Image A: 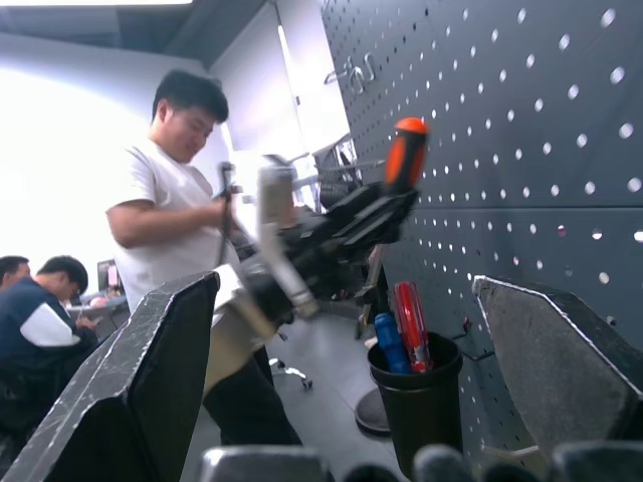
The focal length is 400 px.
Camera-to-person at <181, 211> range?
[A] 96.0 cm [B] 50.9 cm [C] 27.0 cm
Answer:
[A]
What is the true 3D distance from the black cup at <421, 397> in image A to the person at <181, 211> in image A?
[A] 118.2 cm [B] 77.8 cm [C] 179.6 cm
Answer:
[B]
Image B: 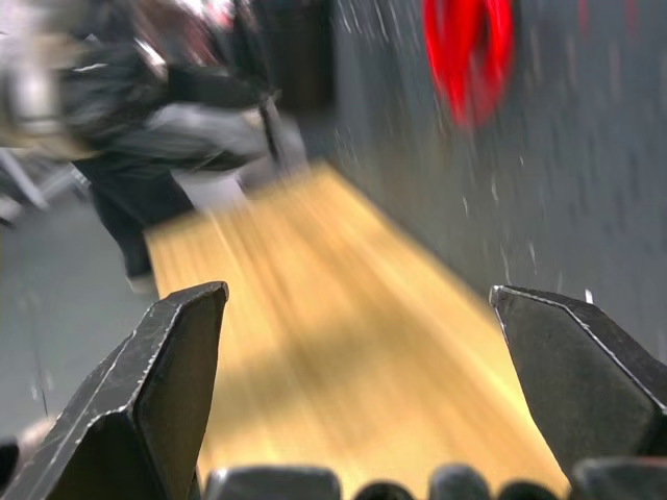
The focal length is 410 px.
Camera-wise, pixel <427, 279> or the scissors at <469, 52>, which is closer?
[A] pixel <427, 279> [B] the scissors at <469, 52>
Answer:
[B]
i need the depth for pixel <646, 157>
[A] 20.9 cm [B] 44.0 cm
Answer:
[A]
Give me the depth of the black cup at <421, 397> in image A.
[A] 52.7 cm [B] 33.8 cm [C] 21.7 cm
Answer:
[B]
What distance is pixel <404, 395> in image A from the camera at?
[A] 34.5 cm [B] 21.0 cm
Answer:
[A]
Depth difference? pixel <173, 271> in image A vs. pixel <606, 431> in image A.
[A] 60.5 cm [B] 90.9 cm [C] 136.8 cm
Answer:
[B]
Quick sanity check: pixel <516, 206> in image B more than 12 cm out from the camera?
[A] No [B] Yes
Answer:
[B]
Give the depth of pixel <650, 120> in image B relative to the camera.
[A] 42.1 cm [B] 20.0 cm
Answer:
[B]
